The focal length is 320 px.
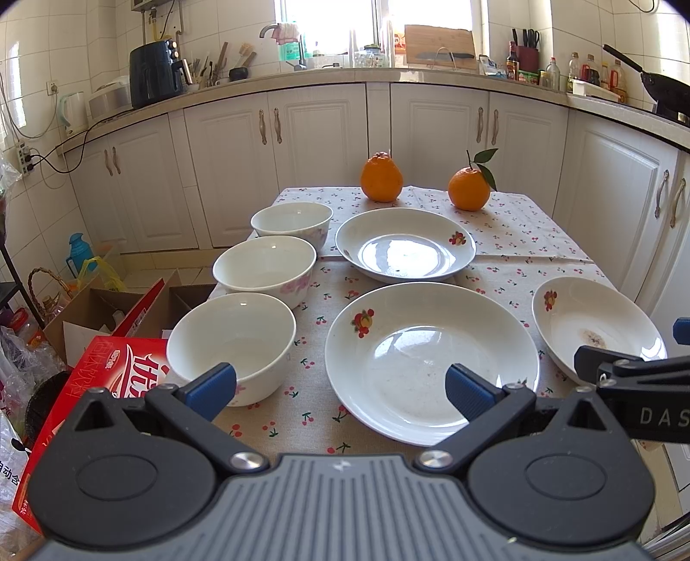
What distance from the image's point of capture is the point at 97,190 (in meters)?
1.28

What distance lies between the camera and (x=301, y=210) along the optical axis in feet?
1.53

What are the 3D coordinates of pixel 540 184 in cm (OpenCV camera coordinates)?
(85.5, -46.0, 114.4)

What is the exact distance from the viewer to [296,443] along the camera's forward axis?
0.22m

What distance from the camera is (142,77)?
3.170 feet

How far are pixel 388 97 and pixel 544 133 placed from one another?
66.0 centimetres

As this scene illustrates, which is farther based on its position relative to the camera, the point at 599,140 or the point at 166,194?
the point at 166,194

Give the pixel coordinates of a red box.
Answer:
(84, 384)

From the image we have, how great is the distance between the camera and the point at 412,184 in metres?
1.23

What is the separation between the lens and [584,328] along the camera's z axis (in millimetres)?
290

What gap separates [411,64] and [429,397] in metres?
1.57

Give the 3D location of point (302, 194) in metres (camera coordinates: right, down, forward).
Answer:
(-0.082, -0.200, 0.650)

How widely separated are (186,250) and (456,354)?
152.4cm

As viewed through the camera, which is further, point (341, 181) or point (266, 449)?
point (341, 181)

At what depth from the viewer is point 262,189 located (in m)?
1.29

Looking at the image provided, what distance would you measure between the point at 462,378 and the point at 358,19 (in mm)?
1840

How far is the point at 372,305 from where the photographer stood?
1.032ft

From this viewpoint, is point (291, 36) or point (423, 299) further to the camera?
point (291, 36)
